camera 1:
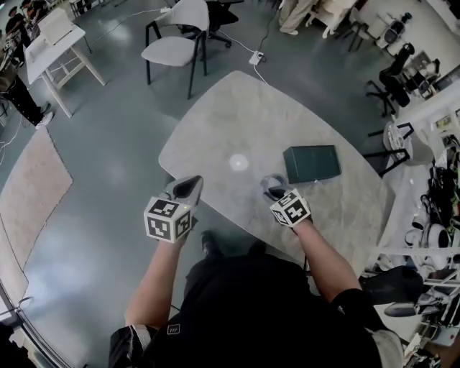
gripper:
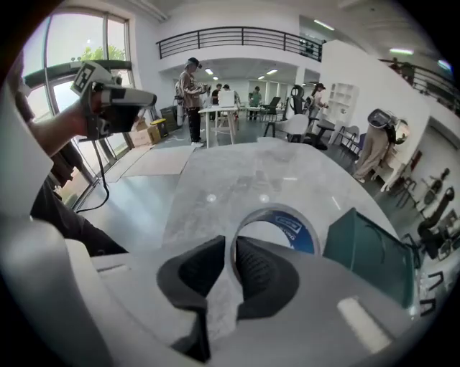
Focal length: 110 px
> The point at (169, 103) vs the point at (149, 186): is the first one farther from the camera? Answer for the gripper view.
yes
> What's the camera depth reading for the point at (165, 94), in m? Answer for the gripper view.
3.53
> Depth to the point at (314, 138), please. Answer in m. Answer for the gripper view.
1.27
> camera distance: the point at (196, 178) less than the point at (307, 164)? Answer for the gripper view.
yes
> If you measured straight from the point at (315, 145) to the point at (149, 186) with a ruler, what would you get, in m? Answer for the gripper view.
2.48
